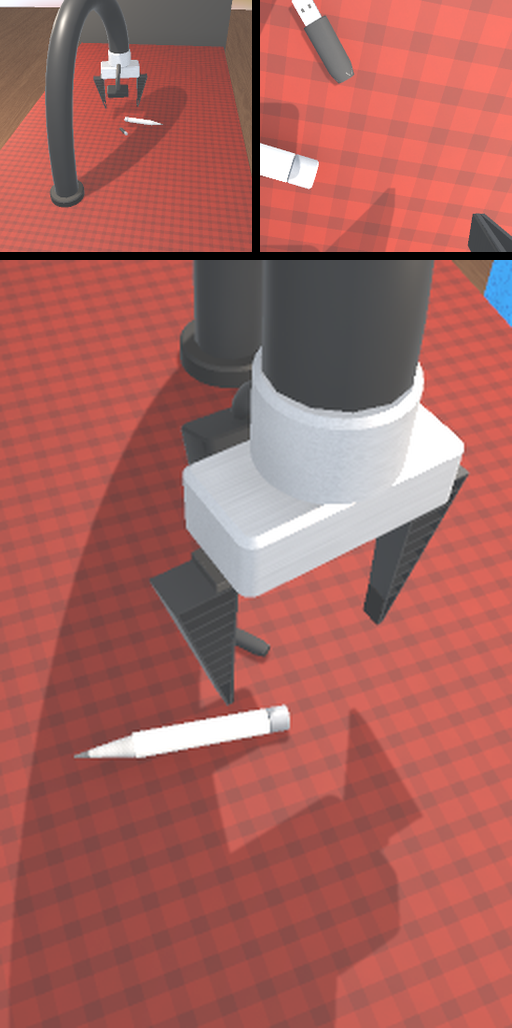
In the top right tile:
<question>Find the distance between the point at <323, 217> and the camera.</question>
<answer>Close to 18.4 cm.</answer>
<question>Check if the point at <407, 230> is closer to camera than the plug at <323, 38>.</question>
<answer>no</answer>
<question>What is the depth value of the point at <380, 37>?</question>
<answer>Roughly 15.1 cm.</answer>
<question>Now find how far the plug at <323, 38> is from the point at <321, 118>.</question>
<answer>Estimated: 4.2 cm.</answer>
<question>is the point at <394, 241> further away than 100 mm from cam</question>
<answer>yes</answer>
